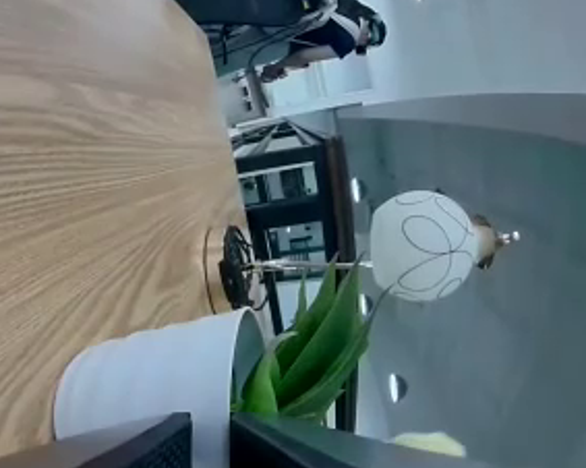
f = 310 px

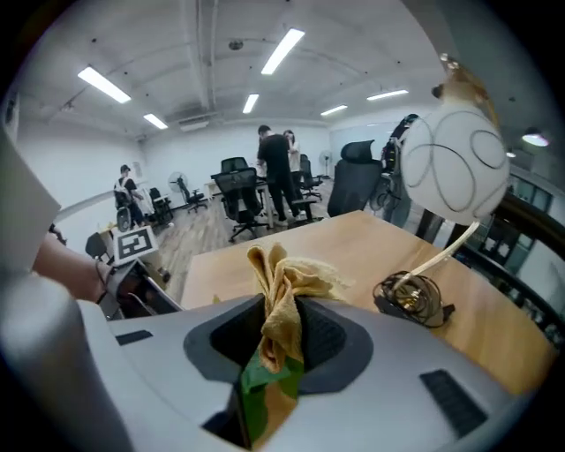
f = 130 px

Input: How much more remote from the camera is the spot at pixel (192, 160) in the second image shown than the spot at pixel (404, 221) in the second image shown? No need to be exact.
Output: It's 2701 millimetres deeper.
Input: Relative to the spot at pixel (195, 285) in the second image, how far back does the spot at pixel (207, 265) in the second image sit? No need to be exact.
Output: 74 millimetres.
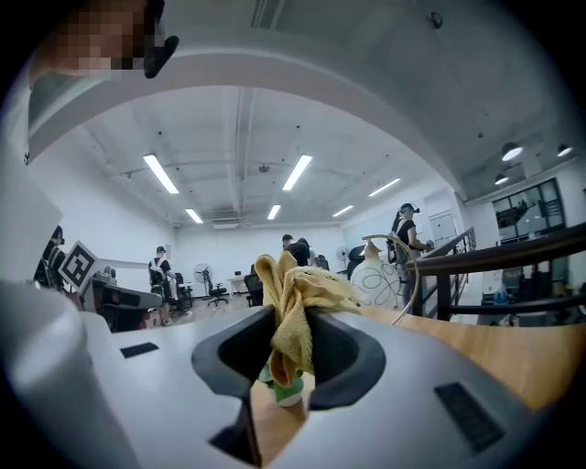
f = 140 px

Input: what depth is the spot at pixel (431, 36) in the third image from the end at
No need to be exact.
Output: Somewhere near 4135 millimetres.
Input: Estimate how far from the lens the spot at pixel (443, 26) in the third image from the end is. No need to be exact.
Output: Close to 3972 millimetres.
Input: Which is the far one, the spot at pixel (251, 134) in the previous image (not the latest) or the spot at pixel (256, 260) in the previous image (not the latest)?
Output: Looks like the spot at pixel (251, 134) in the previous image (not the latest).
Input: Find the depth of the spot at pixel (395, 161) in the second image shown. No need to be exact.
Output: Maybe 1058 millimetres.
